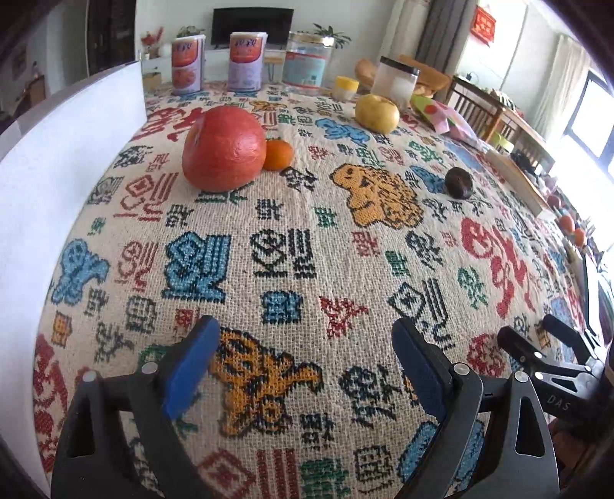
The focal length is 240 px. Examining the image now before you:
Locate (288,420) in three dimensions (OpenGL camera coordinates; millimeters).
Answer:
(-7, -79, -92)

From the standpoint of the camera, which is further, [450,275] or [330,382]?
[450,275]

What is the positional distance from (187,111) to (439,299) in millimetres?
377

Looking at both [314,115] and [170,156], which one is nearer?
[170,156]

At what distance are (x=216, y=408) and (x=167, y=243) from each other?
10.6cm

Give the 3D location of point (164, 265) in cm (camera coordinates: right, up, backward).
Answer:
(-8.7, -0.7, -12.9)

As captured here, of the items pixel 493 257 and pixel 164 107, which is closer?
pixel 493 257

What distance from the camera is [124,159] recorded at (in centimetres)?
18.7

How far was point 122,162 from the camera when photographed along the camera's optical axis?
0.602 ft

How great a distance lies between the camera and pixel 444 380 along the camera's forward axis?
0.207 ft

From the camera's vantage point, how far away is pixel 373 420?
3.76 inches

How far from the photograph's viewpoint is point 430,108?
14.53 inches

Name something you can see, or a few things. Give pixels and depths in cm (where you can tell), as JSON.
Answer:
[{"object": "patterned tablecloth", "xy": [292, 246], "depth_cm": 15.3}, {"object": "yellow apple", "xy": [377, 113], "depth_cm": 27.4}, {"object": "dark round fruit", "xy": [459, 182], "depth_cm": 22.6}, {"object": "large red apple", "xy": [225, 149], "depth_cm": 13.4}, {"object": "small orange", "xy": [277, 154], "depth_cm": 18.7}, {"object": "white box wall", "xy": [58, 154]}]

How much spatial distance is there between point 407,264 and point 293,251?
8.2 centimetres

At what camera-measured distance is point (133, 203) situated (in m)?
0.15

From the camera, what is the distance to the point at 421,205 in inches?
8.14

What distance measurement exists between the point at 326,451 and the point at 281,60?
2.62 meters

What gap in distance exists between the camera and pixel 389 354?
119mm
